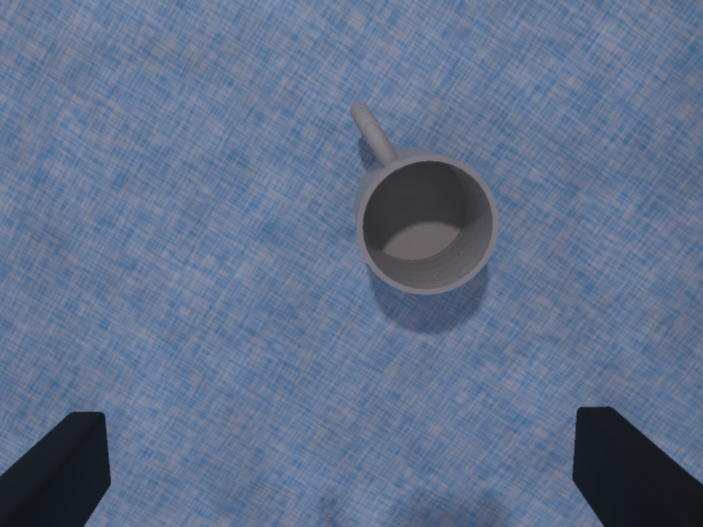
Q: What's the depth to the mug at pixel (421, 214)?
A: 16.1 inches
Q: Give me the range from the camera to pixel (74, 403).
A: 17.3 inches
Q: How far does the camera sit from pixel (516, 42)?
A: 15.5 inches
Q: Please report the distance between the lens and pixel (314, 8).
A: 15.2 inches
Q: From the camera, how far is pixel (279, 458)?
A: 17.7 inches
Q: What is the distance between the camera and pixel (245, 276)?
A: 16.6 inches
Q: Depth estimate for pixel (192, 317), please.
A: 16.8 inches
